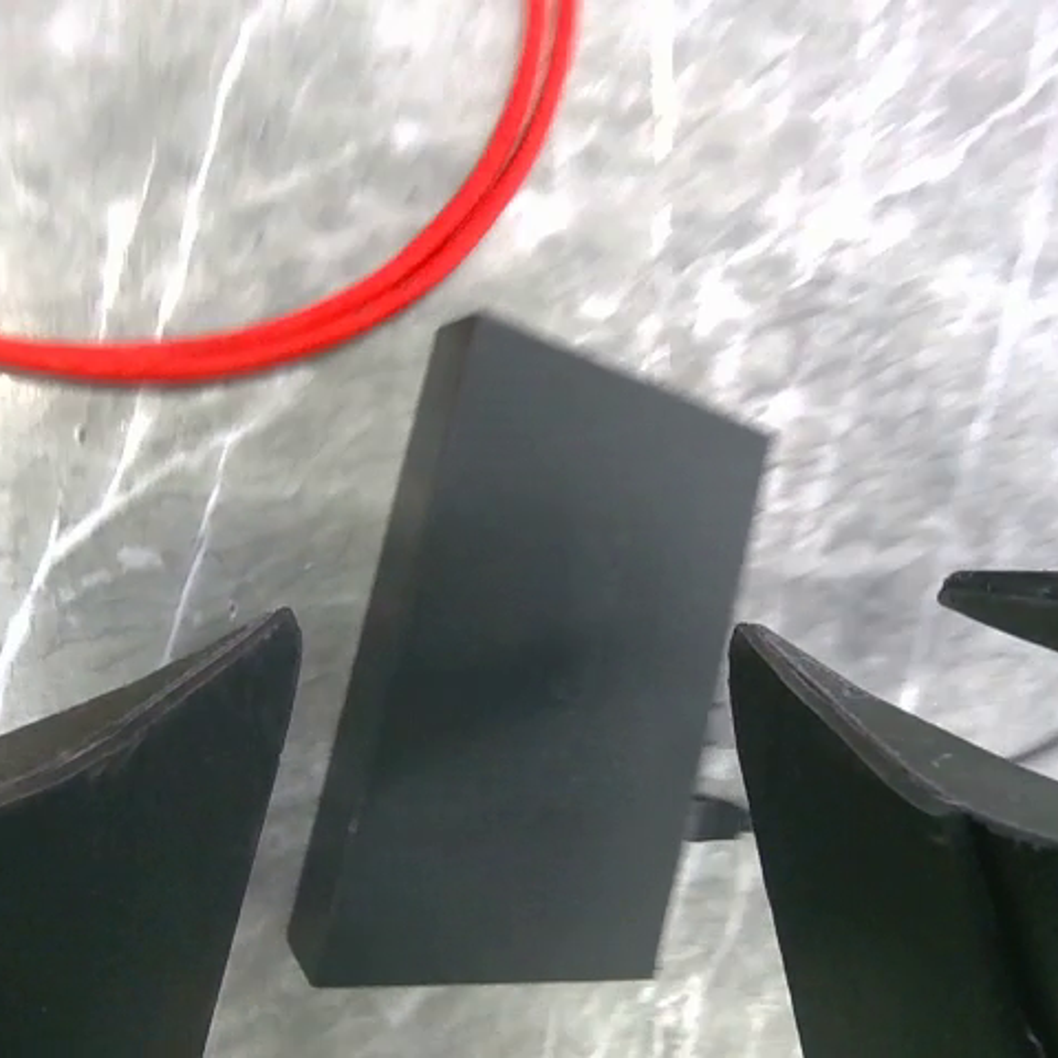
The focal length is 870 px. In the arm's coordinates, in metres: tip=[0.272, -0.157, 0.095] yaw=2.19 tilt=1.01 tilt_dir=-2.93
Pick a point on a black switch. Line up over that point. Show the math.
Black switch: at (508, 805)
Spot straight below the gripper: (391, 613)
Error right in the image ≈ 0.031 m
Error up in the image ≈ -0.049 m
Image right, in the arm's axes = (cos(yaw), sin(yaw)) = (cos(2.19), sin(2.19)) = (-0.580, 0.814)
Image up, in the arm's axes = (-sin(yaw), cos(yaw)) = (-0.814, -0.580)
Move = error right × image right + error up × image up = 0.031 × (-0.580, 0.814) + (-0.049) × (-0.814, -0.580) = (0.022, 0.054) m
Target = tip + move = (0.272, -0.157) + (0.022, 0.054) = (0.294, -0.103) m
Distance to move = √(0.022² + 0.054²) = 0.058 m
Lined up to begin with (within 0.02 m)? 0.058 ≥ 0.02, so no
